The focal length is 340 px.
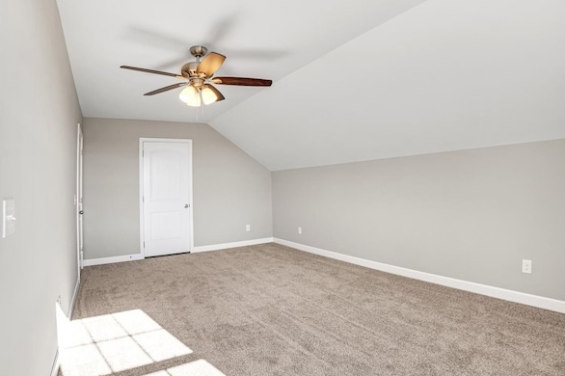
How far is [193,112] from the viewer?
5.53 meters

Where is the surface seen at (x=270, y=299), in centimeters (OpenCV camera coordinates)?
(-13, 117, 359)

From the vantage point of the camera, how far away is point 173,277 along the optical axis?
4.59 metres

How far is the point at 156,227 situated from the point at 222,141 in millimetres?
1988

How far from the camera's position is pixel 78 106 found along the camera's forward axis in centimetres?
453

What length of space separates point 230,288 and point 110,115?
3.51 m

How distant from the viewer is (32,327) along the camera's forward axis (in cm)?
156

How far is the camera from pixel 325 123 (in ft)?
14.5

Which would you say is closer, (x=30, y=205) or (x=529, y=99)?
(x=30, y=205)

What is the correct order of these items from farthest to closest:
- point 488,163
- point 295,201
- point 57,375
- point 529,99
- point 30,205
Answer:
point 295,201 → point 488,163 → point 529,99 → point 57,375 → point 30,205

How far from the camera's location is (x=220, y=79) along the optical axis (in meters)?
3.11

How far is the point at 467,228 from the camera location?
365 cm

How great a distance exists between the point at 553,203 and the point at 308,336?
2455 millimetres

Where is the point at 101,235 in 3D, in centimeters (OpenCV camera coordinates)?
(-293, 77, 551)

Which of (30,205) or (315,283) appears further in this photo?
(315,283)

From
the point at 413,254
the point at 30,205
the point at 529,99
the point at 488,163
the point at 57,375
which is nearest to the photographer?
the point at 30,205

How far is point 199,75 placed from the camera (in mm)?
2997

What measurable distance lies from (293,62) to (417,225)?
2424 mm

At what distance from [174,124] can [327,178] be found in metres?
2.92

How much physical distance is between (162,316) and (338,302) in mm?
1697

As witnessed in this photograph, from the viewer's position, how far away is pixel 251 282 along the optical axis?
421cm

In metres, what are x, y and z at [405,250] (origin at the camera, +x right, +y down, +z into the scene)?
(1.55, 0.78, 4.31)

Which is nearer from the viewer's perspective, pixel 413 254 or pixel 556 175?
pixel 556 175
